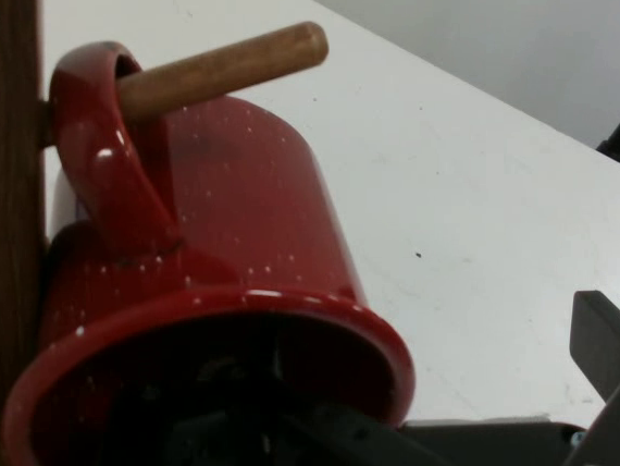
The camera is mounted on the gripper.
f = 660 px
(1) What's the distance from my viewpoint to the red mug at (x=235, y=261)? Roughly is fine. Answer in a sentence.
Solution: I'd estimate 14 centimeters.
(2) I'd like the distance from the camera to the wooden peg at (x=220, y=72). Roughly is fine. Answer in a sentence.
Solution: Its depth is about 14 centimeters.
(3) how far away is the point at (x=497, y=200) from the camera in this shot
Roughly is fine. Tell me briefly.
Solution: Estimated at 41 centimeters.
